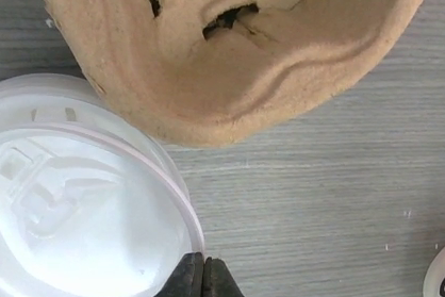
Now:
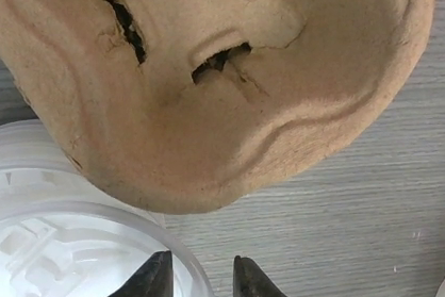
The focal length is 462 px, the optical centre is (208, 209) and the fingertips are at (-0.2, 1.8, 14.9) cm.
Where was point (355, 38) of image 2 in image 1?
out of view
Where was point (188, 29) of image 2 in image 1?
out of view
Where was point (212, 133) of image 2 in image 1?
[224, 77]
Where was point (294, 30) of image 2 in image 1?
out of view
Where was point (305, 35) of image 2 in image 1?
out of view
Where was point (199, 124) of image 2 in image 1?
[211, 71]
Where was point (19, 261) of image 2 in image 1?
[18, 187]
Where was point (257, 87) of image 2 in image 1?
[266, 37]
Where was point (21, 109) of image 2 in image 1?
[33, 68]
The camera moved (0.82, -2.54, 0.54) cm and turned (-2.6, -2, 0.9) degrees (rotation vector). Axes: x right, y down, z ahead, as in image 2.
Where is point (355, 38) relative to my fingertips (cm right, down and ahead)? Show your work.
Match in image 1: out of view, so can't triangulate
Depth by eye ~ 13.3 cm
Right of the camera = (x - centre x) * depth / focal length = (355 - 208) * 13.3 / 462 = 4.2 cm
Down from the camera = (y - centre y) * depth / focal length = (38 - 209) * 13.3 / 462 = -4.9 cm
Offset = (right, down, depth) - fingertips = (4.2, -4.9, 13.3) - (-0.2, 1.8, 14.9) = (4.4, -6.7, -1.6) cm
Between the fingers? no
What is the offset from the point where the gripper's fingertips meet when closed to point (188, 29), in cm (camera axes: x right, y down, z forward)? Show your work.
Match in image 1: out of view, so can't triangulate
Depth by eye ~ 14.8 cm
Right of the camera = (x - centre x) * depth / focal length = (188 - 208) * 14.8 / 462 = -0.6 cm
Down from the camera = (y - centre y) * depth / focal length = (29 - 209) * 14.8 / 462 = -5.8 cm
Offset = (right, down, depth) - fingertips = (-0.6, -5.8, 14.8) - (-0.2, 1.8, 14.9) = (-0.4, -7.6, -0.1) cm
Between the fingers? no
